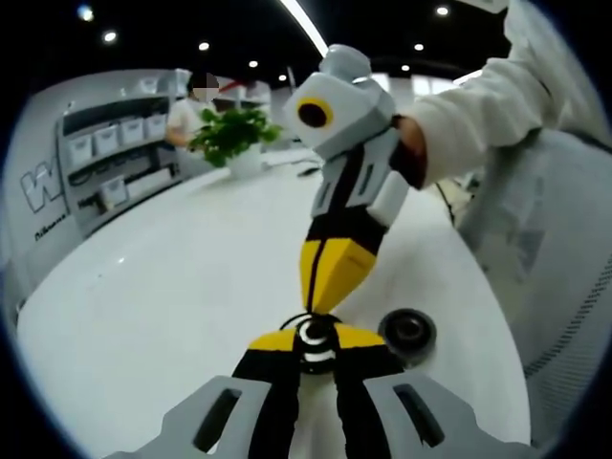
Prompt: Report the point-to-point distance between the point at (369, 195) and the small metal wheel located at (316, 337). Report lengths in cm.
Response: 9.4 centimetres

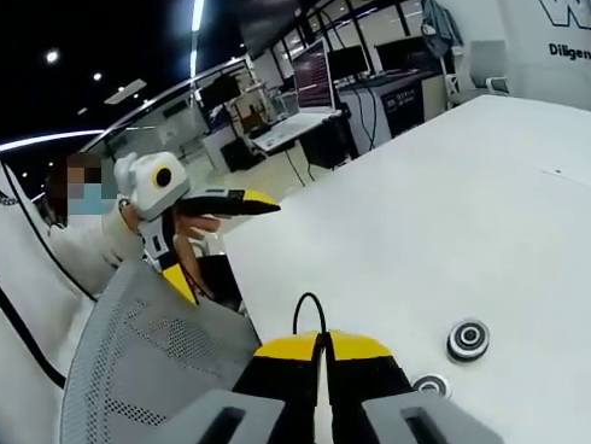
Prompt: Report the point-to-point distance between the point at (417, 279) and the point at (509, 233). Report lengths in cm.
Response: 15.6 centimetres

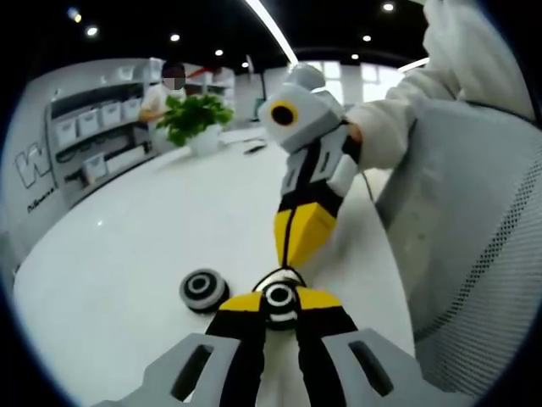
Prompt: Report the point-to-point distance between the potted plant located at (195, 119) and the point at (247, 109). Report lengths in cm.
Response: 463.2 centimetres

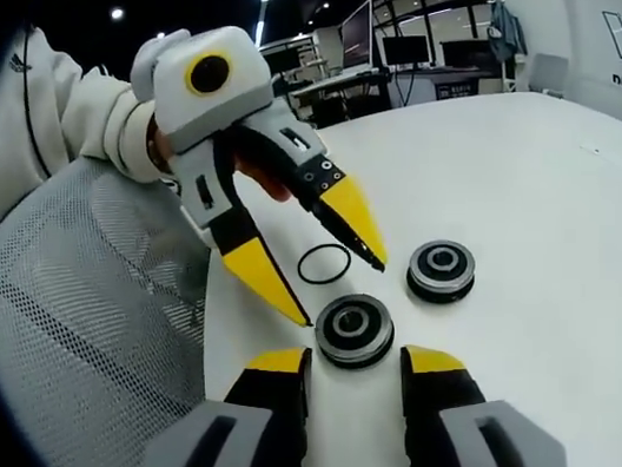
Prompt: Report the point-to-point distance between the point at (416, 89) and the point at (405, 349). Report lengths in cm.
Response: 218.1 centimetres

